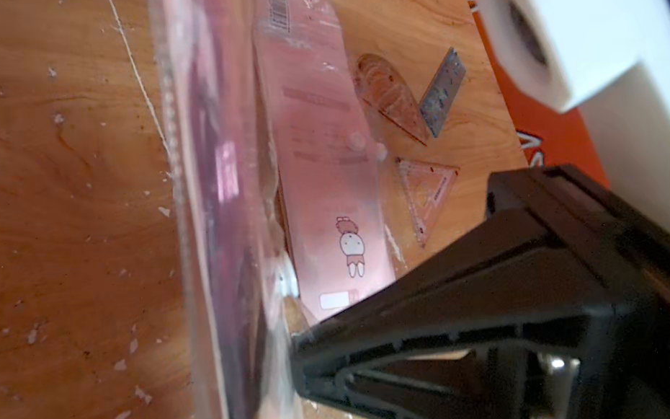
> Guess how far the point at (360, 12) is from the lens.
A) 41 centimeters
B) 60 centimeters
A
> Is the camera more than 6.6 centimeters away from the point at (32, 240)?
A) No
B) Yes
B
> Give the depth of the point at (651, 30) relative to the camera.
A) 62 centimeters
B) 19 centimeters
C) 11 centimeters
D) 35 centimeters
C
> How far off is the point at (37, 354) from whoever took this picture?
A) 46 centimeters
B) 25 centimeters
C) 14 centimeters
C
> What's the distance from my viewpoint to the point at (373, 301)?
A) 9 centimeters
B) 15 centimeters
B
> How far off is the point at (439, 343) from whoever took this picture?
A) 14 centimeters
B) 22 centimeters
A
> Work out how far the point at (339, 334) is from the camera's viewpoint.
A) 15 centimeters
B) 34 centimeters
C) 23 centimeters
A
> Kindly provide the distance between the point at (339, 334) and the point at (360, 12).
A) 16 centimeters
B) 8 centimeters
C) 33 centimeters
C
